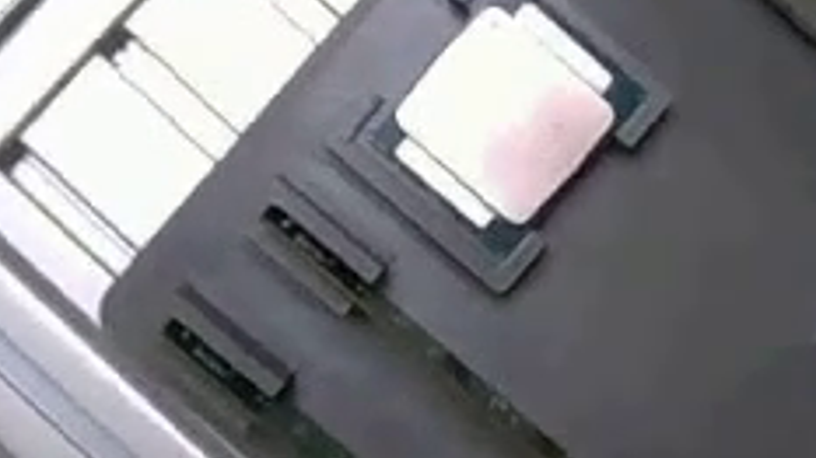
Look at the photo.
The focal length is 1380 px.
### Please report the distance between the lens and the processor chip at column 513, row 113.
33 centimetres

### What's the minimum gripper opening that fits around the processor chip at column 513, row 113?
5 centimetres

